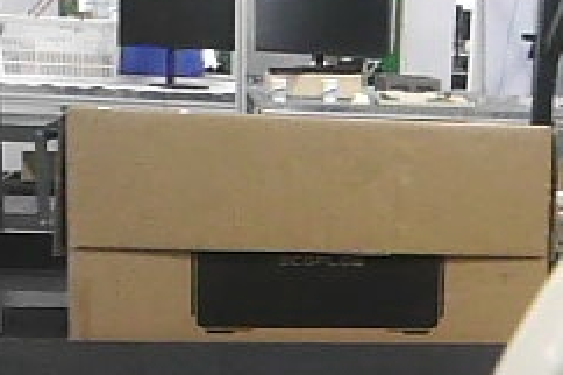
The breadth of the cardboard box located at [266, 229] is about 20.7 cm.
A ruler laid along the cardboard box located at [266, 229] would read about 44.1 cm.
